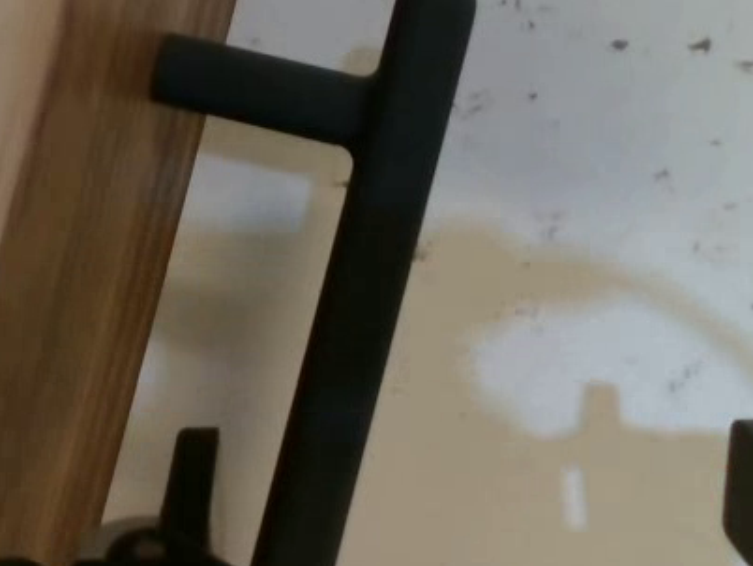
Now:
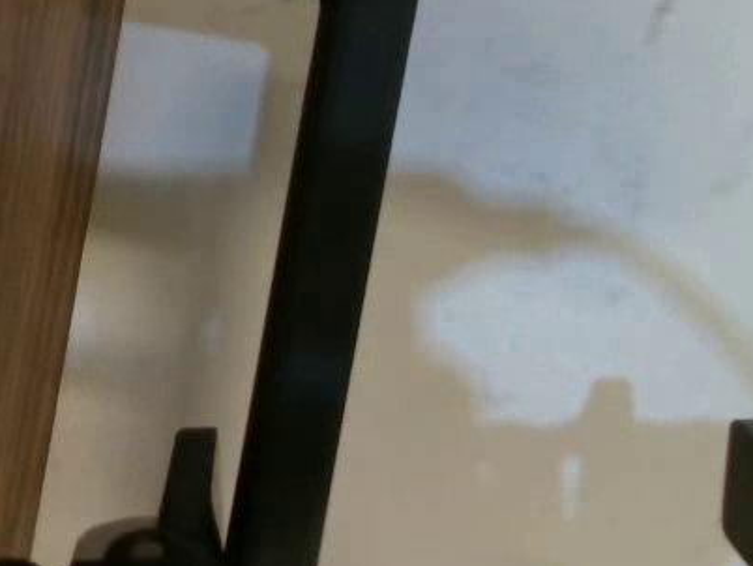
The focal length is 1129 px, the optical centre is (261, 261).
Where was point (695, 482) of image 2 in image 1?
out of view
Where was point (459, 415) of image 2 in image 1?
out of view
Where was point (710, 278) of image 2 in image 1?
out of view
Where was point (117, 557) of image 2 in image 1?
on the gripper
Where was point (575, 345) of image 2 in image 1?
out of view
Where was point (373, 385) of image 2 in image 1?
out of view
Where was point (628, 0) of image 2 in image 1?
out of view
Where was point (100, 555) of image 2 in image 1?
on the gripper
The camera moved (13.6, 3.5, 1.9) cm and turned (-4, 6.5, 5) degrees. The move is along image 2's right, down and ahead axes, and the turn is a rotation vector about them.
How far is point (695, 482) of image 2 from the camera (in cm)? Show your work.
Same point in image 1: out of view, so can't triangulate
Estimated depth ≈ 24.9 cm
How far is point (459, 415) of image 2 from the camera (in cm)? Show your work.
Same point in image 1: out of view, so can't triangulate
Estimated depth ≈ 25.1 cm
